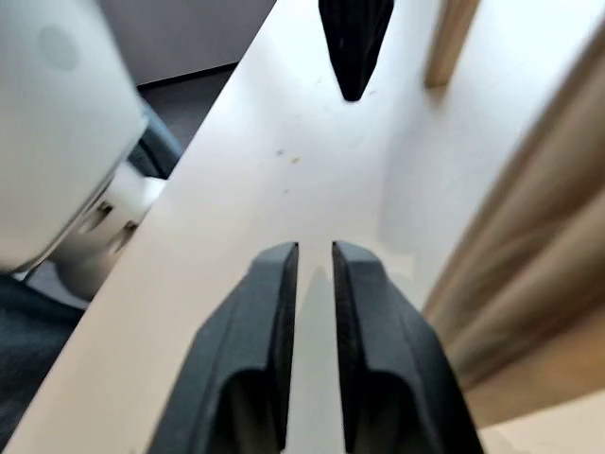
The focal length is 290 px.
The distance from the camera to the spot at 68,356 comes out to 16.7 centimetres.
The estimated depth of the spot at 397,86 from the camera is 21.1 centimetres.
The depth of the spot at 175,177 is 23.6 centimetres.
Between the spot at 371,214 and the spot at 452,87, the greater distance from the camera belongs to the spot at 452,87.
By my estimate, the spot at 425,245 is 13.8 centimetres from the camera.
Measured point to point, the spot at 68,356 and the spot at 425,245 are 20.9 centimetres apart.
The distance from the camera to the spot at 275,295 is 6.8 centimetres.
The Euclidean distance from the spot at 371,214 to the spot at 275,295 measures 10.4 centimetres.
